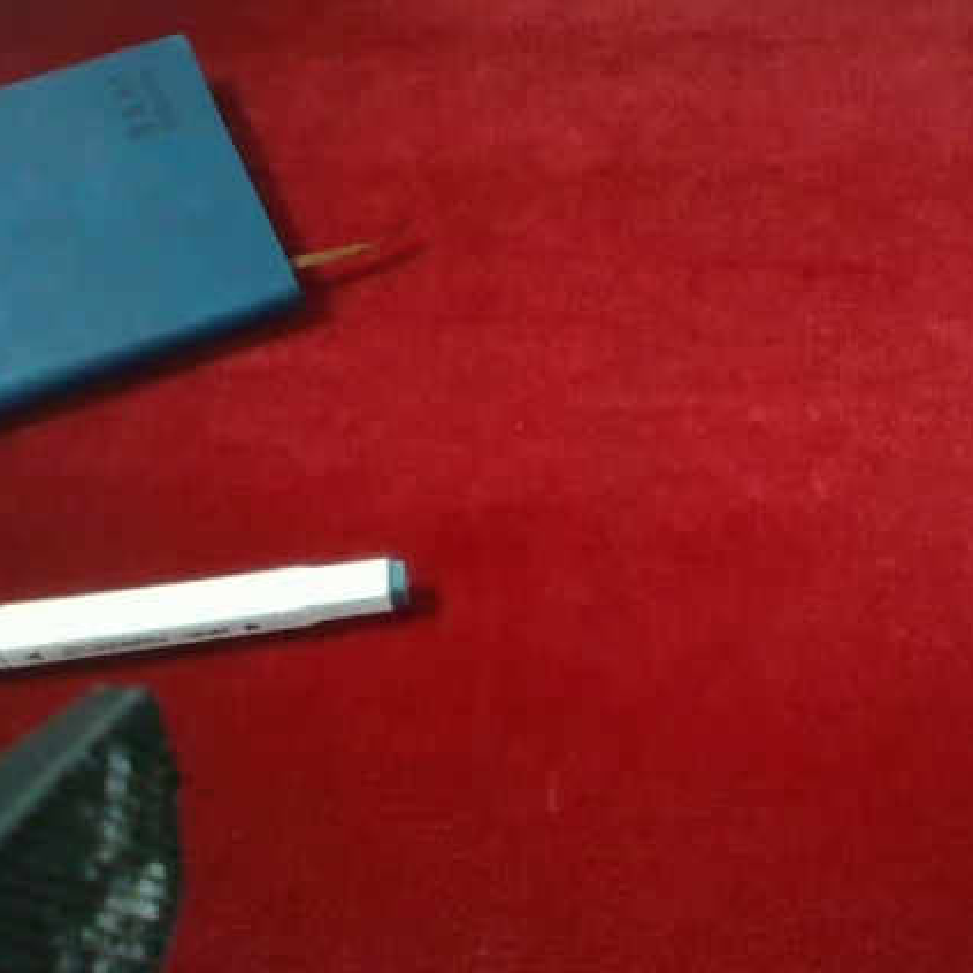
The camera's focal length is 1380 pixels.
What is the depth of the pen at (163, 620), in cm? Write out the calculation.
Actual span ~ 1.8 cm
Edge pixels: (159, 584), (167, 646)
Span in the image = sqrt((167 - 159)**2 + (646 - 584)**2) = 63 px
Depth = focal length * actual span / span in the image = 1380 * 1.8 / 63 = 39.4 cm
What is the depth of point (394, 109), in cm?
57.8
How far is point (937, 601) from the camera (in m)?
0.418
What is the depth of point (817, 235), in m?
0.523
